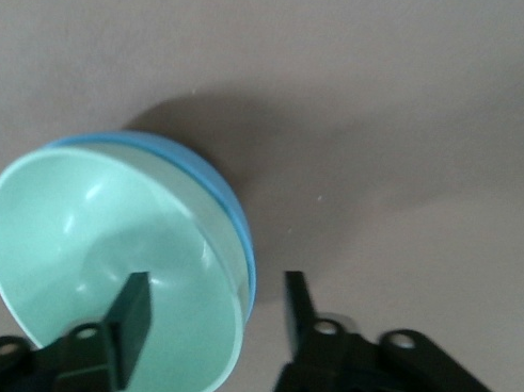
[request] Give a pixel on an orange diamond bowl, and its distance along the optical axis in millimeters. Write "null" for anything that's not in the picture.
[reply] null
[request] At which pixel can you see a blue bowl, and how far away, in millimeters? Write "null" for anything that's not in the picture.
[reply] [220, 193], 175 millimeters
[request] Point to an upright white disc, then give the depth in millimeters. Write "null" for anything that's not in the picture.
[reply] null
